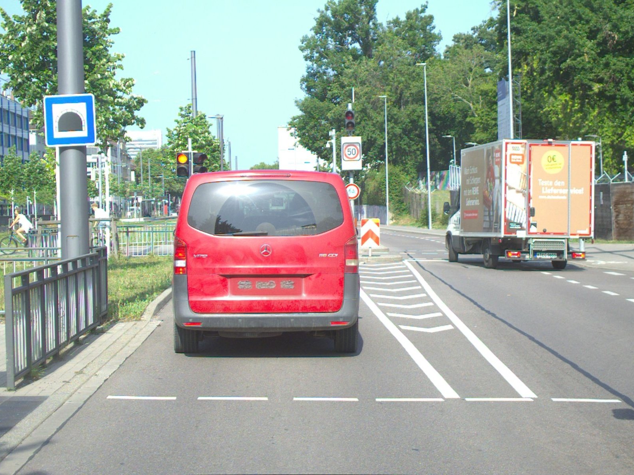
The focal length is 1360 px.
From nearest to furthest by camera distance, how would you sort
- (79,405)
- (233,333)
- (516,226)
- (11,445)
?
1. (11,445)
2. (79,405)
3. (233,333)
4. (516,226)

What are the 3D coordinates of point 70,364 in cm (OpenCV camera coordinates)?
(-234, 120, 1286)

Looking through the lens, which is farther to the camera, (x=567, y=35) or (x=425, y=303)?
(x=567, y=35)

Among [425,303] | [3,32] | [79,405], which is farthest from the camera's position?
[3,32]

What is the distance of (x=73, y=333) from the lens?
13.7m

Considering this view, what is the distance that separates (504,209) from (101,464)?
80.9ft

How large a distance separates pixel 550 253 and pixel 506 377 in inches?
773

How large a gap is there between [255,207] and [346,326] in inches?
55.2

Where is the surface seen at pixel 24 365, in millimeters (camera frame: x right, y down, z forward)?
(-2783, 1207, 12863)

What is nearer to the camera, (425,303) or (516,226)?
(425,303)

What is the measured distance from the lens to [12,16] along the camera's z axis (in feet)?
84.4

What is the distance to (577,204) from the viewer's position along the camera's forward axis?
31.3 meters

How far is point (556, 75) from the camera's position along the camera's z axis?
223ft

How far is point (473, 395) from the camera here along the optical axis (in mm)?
11019

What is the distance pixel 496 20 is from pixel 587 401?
198 feet

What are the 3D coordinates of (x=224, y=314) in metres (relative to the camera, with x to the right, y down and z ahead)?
(-0.86, 0.72, 12.70)

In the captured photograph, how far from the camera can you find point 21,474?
776 cm

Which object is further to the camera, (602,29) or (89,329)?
(602,29)

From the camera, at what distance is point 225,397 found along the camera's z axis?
10933 mm

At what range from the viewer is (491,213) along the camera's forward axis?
32987 mm

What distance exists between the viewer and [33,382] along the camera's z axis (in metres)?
11.4

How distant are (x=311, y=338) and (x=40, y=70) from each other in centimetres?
1410

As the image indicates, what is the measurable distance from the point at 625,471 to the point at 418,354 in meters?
5.86
